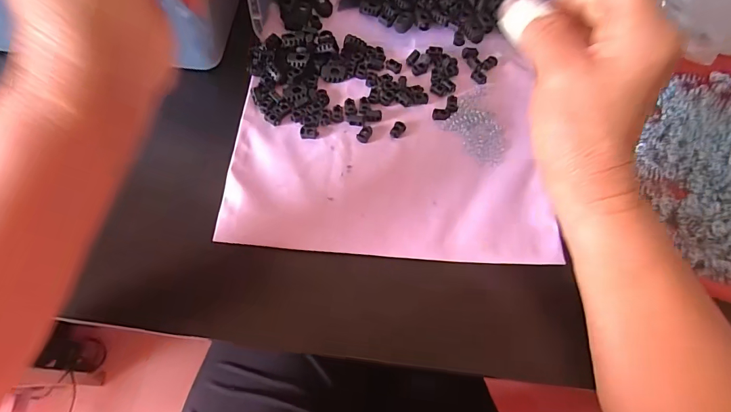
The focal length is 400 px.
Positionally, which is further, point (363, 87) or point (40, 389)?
point (40, 389)

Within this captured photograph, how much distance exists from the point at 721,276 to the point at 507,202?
161 mm

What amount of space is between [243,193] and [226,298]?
0.102m

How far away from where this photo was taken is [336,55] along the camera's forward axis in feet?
1.224

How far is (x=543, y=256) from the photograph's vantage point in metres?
0.304

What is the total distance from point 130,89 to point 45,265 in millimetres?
104

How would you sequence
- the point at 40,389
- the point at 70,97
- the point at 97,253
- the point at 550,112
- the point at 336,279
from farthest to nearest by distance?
the point at 40,389 > the point at 336,279 > the point at 97,253 > the point at 550,112 > the point at 70,97

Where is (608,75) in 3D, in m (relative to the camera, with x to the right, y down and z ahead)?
(0.115, -0.062, 0.192)

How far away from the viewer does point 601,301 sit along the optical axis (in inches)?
9.45

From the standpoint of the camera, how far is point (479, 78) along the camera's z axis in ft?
1.234

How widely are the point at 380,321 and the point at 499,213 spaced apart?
15.4 cm

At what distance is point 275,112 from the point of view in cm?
35.1

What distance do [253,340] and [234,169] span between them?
155 mm

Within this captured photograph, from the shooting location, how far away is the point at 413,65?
38.1 cm

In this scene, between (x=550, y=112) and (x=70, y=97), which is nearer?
(x=70, y=97)

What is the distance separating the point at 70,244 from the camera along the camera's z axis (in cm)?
21.1

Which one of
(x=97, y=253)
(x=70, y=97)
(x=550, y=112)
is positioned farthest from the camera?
(x=97, y=253)

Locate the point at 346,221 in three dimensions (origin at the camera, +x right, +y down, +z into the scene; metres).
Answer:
(-0.015, 0.012, 0.309)

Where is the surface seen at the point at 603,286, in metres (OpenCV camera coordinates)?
(0.138, 0.047, 0.235)

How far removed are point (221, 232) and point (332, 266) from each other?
12.2 centimetres

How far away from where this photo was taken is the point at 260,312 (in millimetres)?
370

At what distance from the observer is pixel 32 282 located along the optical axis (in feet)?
0.678
